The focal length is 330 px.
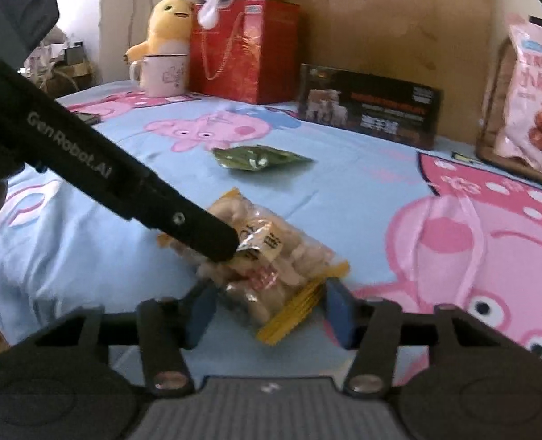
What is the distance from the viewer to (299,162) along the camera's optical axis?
30.5 cm

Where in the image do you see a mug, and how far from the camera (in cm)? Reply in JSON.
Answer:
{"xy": [163, 72], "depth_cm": 55.9}

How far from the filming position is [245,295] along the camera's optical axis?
0.136m

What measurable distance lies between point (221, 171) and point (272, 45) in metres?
0.364

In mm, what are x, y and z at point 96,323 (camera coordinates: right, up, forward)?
(-47, -29, 77)

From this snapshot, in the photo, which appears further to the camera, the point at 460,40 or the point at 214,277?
the point at 460,40

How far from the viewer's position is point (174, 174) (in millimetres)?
274

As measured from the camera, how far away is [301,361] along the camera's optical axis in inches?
5.03

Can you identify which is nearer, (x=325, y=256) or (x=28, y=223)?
(x=325, y=256)

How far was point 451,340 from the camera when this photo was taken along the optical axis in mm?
68

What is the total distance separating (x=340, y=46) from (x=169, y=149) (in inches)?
16.23

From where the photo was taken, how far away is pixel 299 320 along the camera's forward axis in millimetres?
137

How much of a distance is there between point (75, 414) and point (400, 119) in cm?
43.6

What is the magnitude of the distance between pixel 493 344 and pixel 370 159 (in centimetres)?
28.5

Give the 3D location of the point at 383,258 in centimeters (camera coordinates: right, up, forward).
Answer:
(6.6, -2.3, 18.6)

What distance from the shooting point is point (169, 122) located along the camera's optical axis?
42.0 centimetres

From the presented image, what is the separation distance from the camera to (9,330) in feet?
0.403

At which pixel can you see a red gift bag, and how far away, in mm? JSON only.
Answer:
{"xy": [245, 50], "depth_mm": 530}

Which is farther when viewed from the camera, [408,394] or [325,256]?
[325,256]
